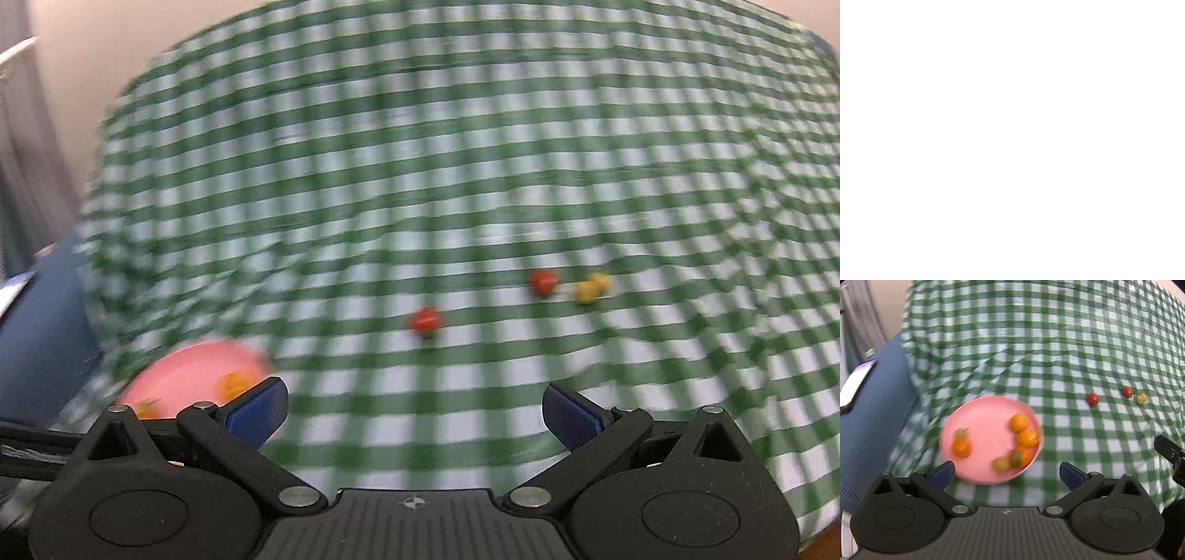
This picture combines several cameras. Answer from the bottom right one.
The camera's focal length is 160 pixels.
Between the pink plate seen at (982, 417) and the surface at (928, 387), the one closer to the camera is the pink plate seen at (982, 417).
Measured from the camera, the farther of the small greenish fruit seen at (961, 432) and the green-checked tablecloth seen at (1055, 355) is the green-checked tablecloth.
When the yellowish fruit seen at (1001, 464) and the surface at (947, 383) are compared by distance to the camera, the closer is the yellowish fruit seen at (1001, 464).
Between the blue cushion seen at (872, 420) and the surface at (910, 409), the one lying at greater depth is the surface at (910, 409).
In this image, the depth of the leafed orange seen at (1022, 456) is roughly 264 millimetres.
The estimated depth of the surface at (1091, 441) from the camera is 314 millimetres.
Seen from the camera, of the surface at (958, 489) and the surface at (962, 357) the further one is the surface at (962, 357).
